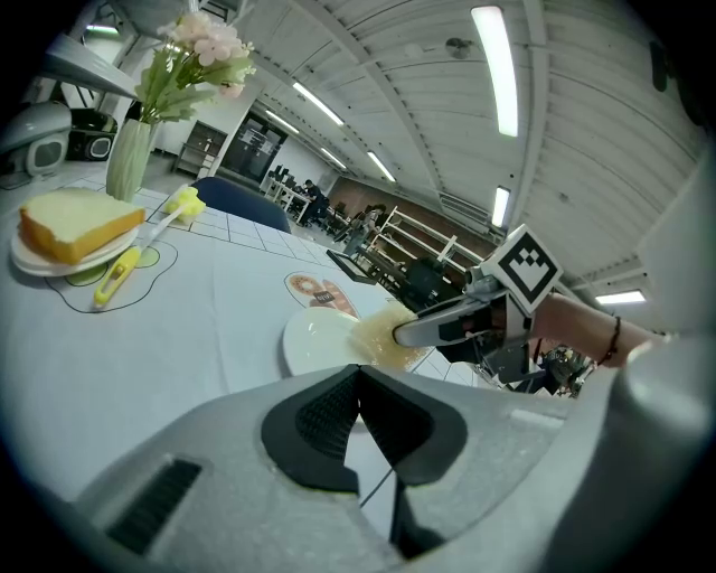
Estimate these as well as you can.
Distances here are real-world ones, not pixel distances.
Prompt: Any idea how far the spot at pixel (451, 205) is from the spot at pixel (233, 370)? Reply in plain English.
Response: They're about 4.58 m apart.

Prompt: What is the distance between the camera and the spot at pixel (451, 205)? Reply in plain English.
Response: Roughly 3.55 m from the viewpoint.

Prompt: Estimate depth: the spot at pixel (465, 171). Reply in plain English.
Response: Maybe 2.48 m.

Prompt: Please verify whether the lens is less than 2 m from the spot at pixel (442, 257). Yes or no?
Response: No.

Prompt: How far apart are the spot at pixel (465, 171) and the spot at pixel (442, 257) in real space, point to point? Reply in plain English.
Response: approx 1.96 m

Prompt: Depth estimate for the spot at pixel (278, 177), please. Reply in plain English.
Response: Roughly 4.00 m from the viewpoint.

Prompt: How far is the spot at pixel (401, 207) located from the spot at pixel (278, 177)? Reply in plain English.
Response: About 3.53 m, straight-line.

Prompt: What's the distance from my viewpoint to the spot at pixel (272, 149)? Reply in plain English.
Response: I'd estimate 3.78 m.

